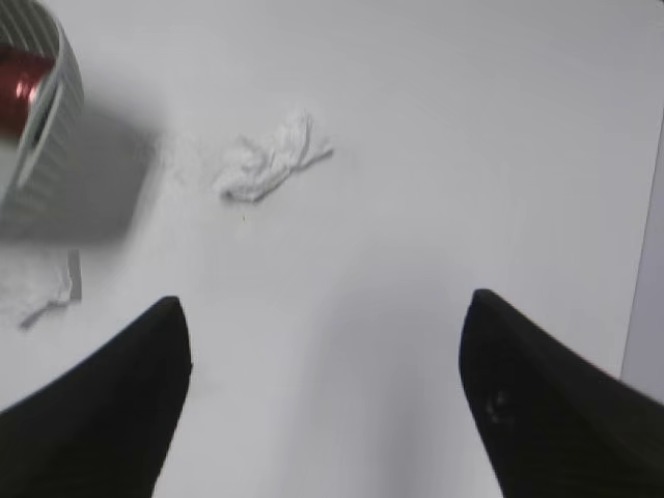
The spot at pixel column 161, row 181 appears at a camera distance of 390 millimeters.
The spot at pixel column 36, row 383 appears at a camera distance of 373 millimeters.
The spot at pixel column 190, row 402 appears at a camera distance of 387 millimeters.
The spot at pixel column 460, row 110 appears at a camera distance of 427 millimeters.
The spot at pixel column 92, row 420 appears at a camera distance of 74 millimeters.
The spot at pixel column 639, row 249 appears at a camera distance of 443 millimeters.
